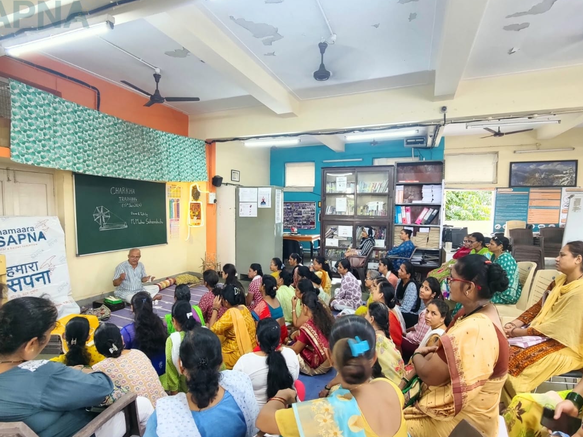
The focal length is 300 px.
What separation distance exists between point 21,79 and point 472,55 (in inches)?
211

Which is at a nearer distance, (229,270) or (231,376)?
(231,376)

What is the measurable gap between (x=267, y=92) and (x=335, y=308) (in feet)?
9.96

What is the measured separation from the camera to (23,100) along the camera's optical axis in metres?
3.38

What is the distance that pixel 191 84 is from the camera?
4682 mm

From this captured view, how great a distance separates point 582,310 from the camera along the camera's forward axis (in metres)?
2.09

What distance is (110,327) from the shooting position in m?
1.72

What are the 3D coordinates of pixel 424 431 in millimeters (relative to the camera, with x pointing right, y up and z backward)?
(648, -1037, -1477)

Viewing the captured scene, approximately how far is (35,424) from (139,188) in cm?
452

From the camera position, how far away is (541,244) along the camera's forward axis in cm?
630

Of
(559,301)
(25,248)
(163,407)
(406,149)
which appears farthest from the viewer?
(406,149)

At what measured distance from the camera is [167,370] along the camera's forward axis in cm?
209

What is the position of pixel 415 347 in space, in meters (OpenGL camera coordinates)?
(1.10, -1.15, -2.70)

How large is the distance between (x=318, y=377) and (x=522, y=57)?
4.29m

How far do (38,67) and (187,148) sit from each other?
92.0 inches

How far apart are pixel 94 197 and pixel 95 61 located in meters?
1.86

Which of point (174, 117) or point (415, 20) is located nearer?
point (415, 20)

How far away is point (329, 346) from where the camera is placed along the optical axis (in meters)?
1.19

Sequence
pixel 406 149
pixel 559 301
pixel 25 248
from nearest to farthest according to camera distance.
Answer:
1. pixel 559 301
2. pixel 25 248
3. pixel 406 149

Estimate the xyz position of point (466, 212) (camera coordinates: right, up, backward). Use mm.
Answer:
(4680, 162, -8213)

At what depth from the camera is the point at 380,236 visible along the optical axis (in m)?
5.93

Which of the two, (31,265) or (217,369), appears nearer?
(217,369)

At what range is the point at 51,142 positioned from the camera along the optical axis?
367 centimetres
